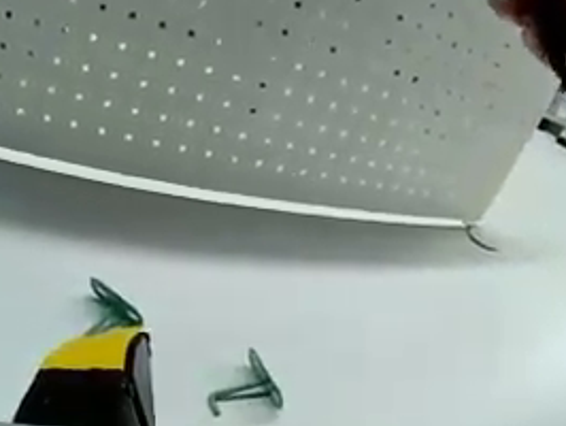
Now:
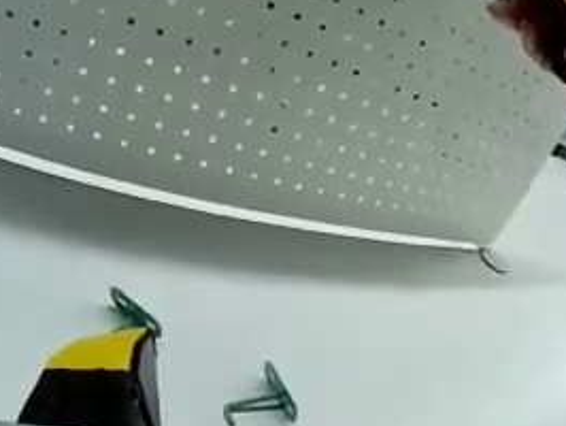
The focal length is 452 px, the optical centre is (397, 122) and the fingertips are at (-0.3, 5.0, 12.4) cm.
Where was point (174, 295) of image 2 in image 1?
[157, 284]
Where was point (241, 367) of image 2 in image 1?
[225, 355]
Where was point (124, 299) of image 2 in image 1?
[104, 289]
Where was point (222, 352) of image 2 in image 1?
[205, 340]
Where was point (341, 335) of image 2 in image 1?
[327, 318]
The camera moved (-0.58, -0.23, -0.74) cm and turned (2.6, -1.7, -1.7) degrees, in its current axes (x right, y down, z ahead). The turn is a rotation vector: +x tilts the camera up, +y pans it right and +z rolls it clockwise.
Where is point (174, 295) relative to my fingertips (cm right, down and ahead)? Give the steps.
Match in image 1: (157, 284)
Lens distortion: too large to triangulate
Estimated depth ≈ 28.6 cm
Right of the camera ≈ -16.4 cm
Down from the camera ≈ 12.7 cm
Offset = (right, down, depth) - fingertips = (-16.4, 12.7, 28.6) - (-0.3, 5.0, 12.4) = (-16.1, 7.7, 16.2) cm
Between the fingers? no
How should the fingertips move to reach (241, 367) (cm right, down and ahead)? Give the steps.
Match in image 1: (225, 355)
Lens distortion: too large to triangulate
Estimated depth ≈ 25.9 cm
Right of the camera ≈ -10.5 cm
Down from the camera ≈ 16.5 cm
Offset = (right, down, depth) - fingertips = (-10.5, 16.5, 25.9) - (-0.3, 5.0, 12.4) = (-10.2, 11.5, 13.5) cm
Between the fingers? no
